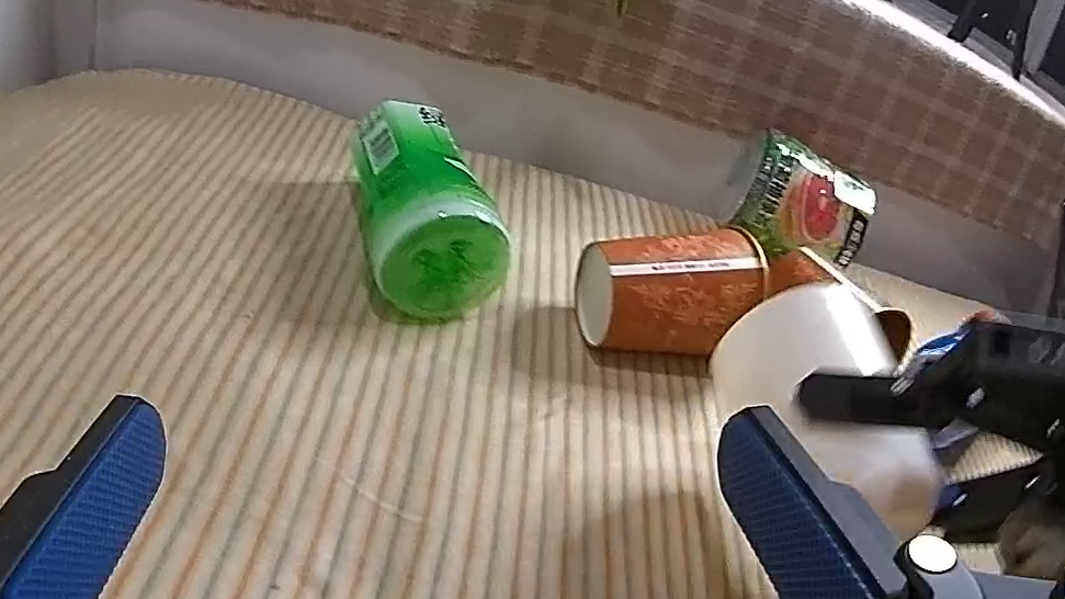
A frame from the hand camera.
Planning a pinch grasp on the green plastic bottle seen at (434,233): how wide is it?
Answer: about 5.9cm
Could you check which is nearer to the camera, the plain white cylindrical cup seen at (801,332) or the green plastic bottle seen at (434,233)?
Answer: the plain white cylindrical cup
